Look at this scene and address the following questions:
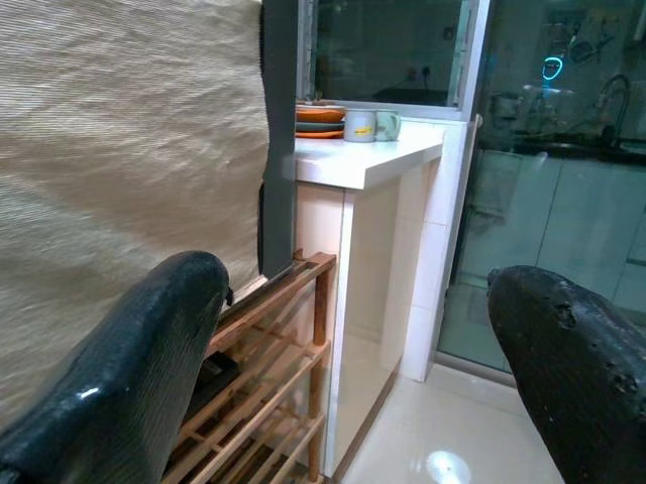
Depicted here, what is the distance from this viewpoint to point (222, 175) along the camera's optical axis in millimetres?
436

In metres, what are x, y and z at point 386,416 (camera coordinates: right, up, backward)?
(0.183, -0.519, -1.159)

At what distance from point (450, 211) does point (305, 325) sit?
0.57 meters

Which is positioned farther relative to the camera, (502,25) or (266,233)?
(502,25)

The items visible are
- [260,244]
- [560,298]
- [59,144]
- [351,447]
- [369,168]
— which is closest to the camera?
[560,298]

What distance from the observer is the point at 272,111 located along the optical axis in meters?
0.50

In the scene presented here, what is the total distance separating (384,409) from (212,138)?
1.02 metres

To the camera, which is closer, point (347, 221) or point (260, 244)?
point (260, 244)

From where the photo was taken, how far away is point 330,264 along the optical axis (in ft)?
2.39

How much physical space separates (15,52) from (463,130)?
100.0 centimetres

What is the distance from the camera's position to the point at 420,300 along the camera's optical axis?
4.012ft

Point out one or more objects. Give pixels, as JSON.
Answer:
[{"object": "white counter", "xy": [373, 161]}]

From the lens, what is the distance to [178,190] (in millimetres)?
387

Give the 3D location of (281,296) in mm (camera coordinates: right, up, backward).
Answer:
(-60, -90, -599)

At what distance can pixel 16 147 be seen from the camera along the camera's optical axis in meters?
0.27

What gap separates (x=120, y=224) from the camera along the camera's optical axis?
0.34 metres

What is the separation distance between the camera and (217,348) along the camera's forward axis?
1.592 feet

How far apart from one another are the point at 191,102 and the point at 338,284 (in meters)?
0.46
